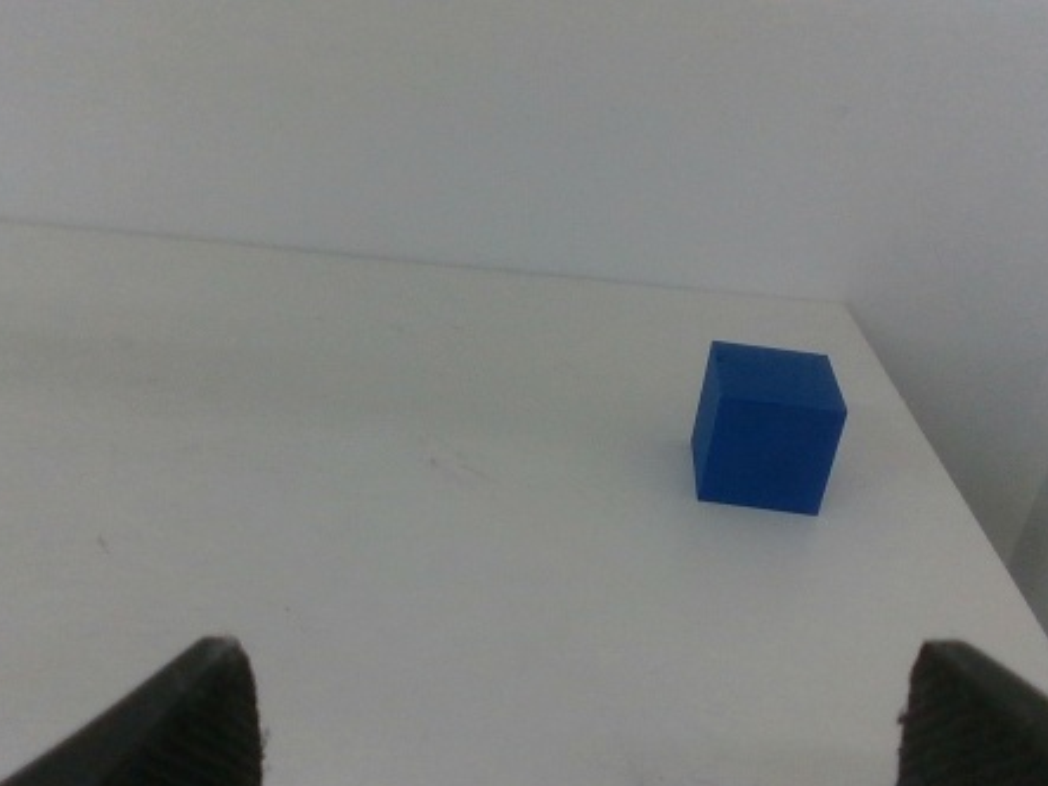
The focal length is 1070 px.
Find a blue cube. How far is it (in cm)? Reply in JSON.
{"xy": [767, 424], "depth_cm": 43.2}
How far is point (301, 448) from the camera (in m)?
0.45
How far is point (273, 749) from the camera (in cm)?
31.3
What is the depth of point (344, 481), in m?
0.43
